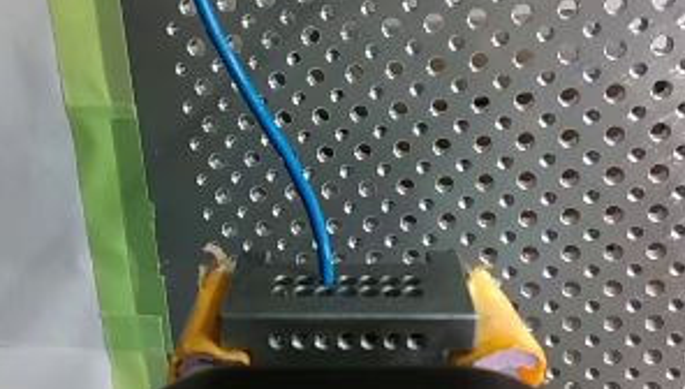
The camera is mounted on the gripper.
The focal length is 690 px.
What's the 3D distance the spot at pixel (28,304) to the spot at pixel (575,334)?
32.6 centimeters.

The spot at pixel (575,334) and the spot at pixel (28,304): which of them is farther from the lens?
The spot at pixel (28,304).

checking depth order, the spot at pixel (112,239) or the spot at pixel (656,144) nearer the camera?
The spot at pixel (656,144).

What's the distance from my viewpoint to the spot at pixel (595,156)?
34.1 centimeters.

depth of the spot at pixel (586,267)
35.9 centimeters.

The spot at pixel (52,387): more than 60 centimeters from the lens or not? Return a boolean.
False

